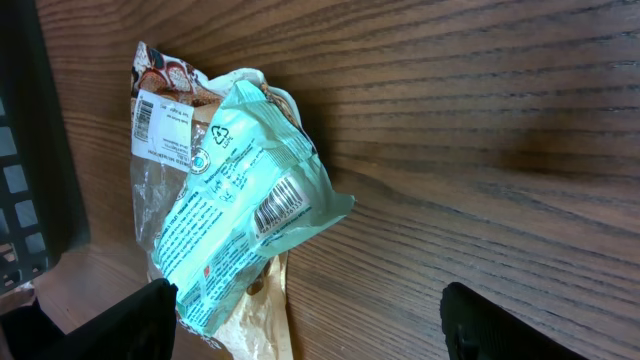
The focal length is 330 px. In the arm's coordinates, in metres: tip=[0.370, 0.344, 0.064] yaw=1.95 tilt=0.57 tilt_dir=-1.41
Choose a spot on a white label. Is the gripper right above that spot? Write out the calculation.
White label: pixel (161, 131)
Where the gripper would land: (398, 214)
Offset right in the image ≈ -0.131 m
Offset up in the image ≈ 0.031 m
Image right, in the arm's axes = (cos(yaw), sin(yaw)) = (cos(1.95), sin(1.95)) = (-0.370, 0.929)
Image up, in the arm's axes = (-sin(yaw), cos(yaw)) = (-0.929, -0.370)
Move = offset right * image right + offset up * image up = -0.131 * (-0.370, 0.929) + 0.031 * (-0.929, -0.370) = (0.020, -0.133) m
Target = tip + move = (0.370, 0.344) + (0.020, -0.133) = (0.390, 0.211) m
Length of the move = sqrt(0.020^2 + (-0.133)^2) = 0.134 m
Lined up (within 0.02 m)? 0.134 >= 0.02, so no
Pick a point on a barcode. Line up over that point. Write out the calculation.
Barcode: pixel (283, 201)
Where the gripper would land: (398, 214)
Offset right in the image ≈ -0.038 m
Offset up in the image ≈ 0.010 m
Image right, in the arm's axes = (cos(yaw), sin(yaw)) = (cos(1.95), sin(1.95)) = (-0.370, 0.929)
Image up, in the arm's axes = (-sin(yaw), cos(yaw)) = (-0.929, -0.370)
Move = offset right * image right + offset up * image up = -0.038 * (-0.370, 0.929) + 0.010 * (-0.929, -0.370) = (0.005, -0.039) m
Target = tip + move = (0.370, 0.344) + (0.005, -0.039) = (0.375, 0.305) m
Length of the move = sqrt(0.005^2 + (-0.039)^2) = 0.039 m
Lined up before the move (within 0.02 m)? 0.039 >= 0.02, so no
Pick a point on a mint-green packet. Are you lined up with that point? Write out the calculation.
Mint-green packet: pixel (258, 200)
Where the gripper would land: (398, 214)
Offset right in the image ≈ -0.053 m
Offset up in the image ≈ 0.007 m
Image right, in the arm's axes = (cos(yaw), sin(yaw)) = (cos(1.95), sin(1.95)) = (-0.370, 0.929)
Image up, in the arm's axes = (-sin(yaw), cos(yaw)) = (-0.929, -0.370)
Move = offset right * image right + offset up * image up = -0.053 * (-0.370, 0.929) + 0.007 * (-0.929, -0.370) = (0.013, -0.052) m
Target = tip + move = (0.370, 0.344) + (0.013, -0.052) = (0.383, 0.292) m
Length of the move = sqrt(0.013^2 + (-0.052)^2) = 0.054 m
Lined up (within 0.02 m)? 0.054 >= 0.02, so no
